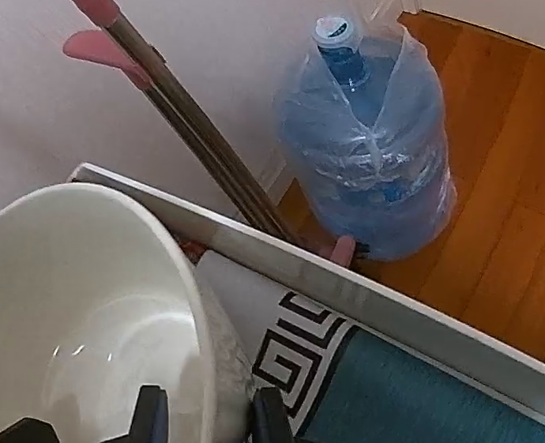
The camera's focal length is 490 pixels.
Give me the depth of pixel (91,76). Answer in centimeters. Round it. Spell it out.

fifty-nine centimetres

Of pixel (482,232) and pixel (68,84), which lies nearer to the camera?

pixel (68,84)

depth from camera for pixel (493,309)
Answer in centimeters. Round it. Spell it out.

eighty-one centimetres

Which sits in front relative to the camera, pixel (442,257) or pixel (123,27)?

pixel (123,27)

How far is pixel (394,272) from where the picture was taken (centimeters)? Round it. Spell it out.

ninety centimetres

